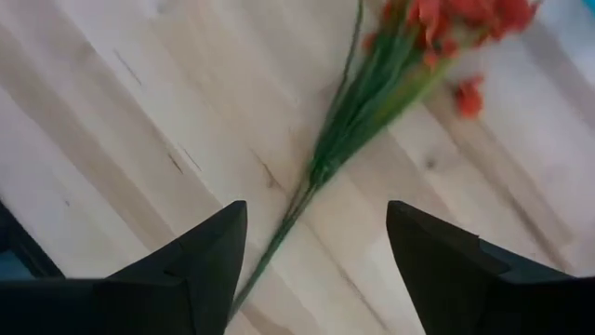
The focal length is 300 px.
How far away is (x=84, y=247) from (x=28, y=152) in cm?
9.0

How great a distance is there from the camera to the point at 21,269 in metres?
0.249

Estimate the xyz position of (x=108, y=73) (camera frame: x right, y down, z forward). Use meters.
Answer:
(-0.147, -0.072, 0.234)

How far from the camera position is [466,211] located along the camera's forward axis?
0.226m

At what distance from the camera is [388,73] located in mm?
218

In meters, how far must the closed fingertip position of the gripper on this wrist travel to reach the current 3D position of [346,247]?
0.135

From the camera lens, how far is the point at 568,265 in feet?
0.736

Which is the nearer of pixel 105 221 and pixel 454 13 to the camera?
pixel 454 13

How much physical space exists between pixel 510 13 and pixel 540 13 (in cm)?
2.6

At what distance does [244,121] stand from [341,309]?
6.50 inches

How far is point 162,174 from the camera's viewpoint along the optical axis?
0.779ft

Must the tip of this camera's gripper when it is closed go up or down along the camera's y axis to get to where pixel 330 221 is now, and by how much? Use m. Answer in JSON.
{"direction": "down", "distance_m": 0.025}

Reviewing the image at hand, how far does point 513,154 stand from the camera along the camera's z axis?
221mm

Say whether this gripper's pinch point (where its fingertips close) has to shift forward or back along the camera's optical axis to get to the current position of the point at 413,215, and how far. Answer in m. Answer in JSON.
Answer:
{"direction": "back", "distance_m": 0.018}

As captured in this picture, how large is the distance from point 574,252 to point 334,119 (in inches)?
8.06

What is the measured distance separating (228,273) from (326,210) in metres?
0.155

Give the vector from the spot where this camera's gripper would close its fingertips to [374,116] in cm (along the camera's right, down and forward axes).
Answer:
(4.7, -5.4, 11.3)

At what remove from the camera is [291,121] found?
0.228 meters

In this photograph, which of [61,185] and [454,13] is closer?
[454,13]

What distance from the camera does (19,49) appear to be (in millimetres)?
236

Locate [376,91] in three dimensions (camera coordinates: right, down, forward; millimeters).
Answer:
(59, -54, 220)

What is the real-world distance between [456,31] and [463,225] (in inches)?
5.55

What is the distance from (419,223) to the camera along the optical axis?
8.5 cm

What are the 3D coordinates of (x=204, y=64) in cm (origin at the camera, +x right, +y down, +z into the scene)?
(-6.9, -7.6, 22.9)
